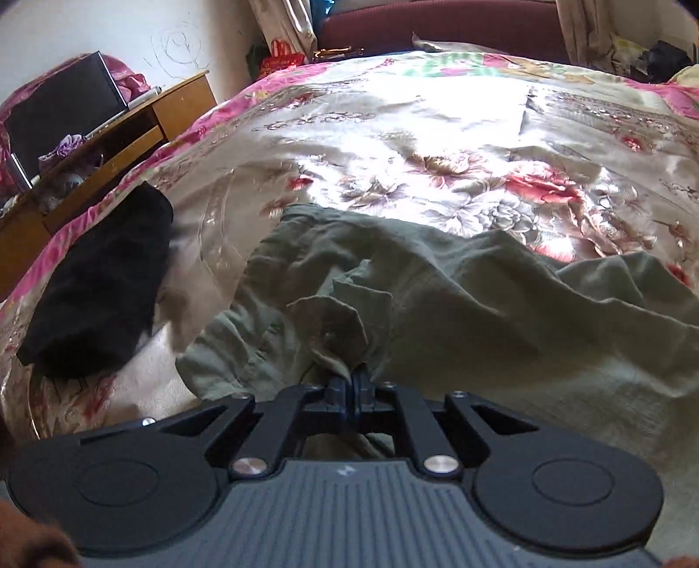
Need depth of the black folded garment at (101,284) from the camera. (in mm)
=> Approximately 274 millimeters.
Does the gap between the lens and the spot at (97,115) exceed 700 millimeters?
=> yes
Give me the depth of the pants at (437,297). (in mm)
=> That's 155 millimeters.
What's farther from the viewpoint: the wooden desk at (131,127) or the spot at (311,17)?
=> It's the spot at (311,17).
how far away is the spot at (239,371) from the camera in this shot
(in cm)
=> Approximately 17.0 centimeters.
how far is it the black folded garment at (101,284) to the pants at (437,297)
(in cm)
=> Best guess: 32.5 centimeters.
